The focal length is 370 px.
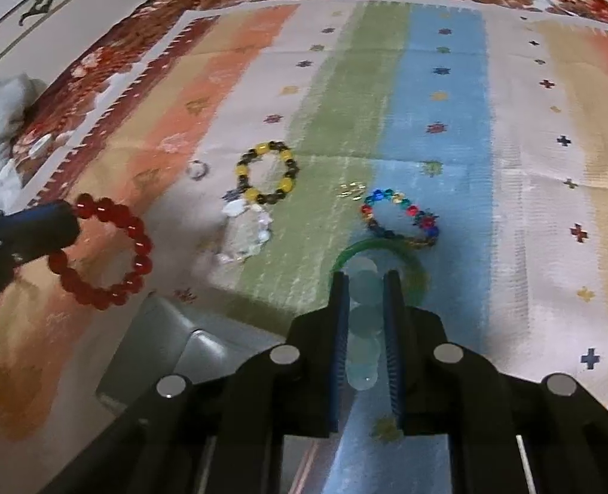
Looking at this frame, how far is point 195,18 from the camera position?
0.698 m

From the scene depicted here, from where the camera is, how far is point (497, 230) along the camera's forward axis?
0.918 feet

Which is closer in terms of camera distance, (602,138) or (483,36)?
(602,138)

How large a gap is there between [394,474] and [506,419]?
0.187 metres

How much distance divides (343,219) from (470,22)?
427mm

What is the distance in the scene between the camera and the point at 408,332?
8.8 centimetres

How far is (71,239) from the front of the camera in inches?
6.41

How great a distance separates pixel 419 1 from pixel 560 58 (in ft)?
0.945

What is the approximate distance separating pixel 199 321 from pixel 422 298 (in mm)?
168

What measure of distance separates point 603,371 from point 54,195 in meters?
0.658

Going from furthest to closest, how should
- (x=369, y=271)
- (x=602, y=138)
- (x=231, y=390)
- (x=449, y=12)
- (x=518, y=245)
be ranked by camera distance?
(x=449, y=12) → (x=602, y=138) → (x=518, y=245) → (x=369, y=271) → (x=231, y=390)

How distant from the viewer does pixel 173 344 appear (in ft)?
0.880

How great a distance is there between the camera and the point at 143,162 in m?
0.437

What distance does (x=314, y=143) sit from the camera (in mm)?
385

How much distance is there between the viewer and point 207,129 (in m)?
0.441

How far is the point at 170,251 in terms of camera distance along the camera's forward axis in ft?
1.137

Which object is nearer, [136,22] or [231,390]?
[231,390]

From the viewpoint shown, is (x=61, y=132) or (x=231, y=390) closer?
(x=231, y=390)

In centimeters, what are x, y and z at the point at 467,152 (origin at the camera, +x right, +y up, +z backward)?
(16.1, 9.2, -32.8)

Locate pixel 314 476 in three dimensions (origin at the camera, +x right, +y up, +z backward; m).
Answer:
(0.000, -0.131, -0.180)

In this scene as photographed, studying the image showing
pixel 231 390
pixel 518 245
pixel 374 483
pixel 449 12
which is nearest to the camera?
pixel 231 390

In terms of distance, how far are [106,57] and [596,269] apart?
37.53 inches

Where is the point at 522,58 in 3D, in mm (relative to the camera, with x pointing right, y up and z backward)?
(297, 257, -393)
